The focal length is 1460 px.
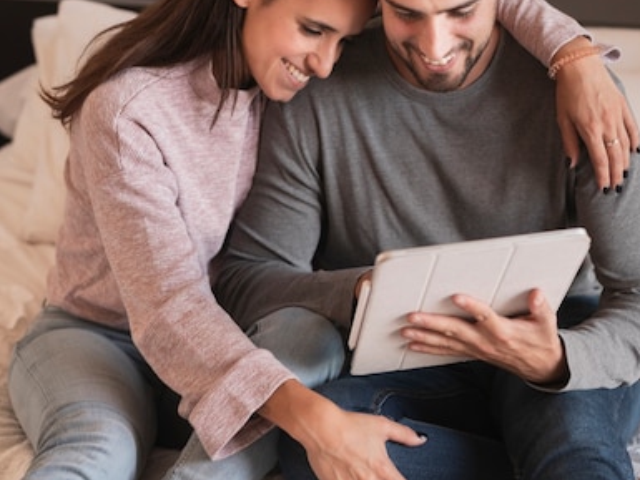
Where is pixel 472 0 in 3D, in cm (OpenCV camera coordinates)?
(17, -26, 158)

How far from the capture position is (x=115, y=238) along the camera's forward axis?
1667mm

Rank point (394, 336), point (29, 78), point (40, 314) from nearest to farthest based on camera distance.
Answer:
point (394, 336) → point (40, 314) → point (29, 78)

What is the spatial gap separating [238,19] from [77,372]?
1.49 ft

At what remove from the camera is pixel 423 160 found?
5.85 feet

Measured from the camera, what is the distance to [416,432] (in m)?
1.61

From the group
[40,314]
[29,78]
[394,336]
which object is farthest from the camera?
[29,78]

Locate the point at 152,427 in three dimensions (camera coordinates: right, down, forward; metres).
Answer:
(-0.20, 0.22, 1.73)

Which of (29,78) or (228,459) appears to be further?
(29,78)

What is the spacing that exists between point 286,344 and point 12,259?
0.67 meters

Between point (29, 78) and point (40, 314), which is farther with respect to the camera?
point (29, 78)

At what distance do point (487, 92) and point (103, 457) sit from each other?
2.05 feet

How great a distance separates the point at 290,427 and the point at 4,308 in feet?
2.10

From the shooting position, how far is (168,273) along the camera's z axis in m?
1.65

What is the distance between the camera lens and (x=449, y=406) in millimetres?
1723

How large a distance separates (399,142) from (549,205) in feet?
0.65

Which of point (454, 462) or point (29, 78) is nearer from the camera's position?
point (454, 462)

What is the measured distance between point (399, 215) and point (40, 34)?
0.89 m

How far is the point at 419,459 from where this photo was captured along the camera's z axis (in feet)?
5.21

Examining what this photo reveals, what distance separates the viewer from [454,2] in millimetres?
1571

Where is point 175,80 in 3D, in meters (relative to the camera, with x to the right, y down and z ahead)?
(-0.17, -0.19, 1.74)

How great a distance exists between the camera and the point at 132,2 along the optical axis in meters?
2.54

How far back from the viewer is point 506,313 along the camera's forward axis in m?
1.59
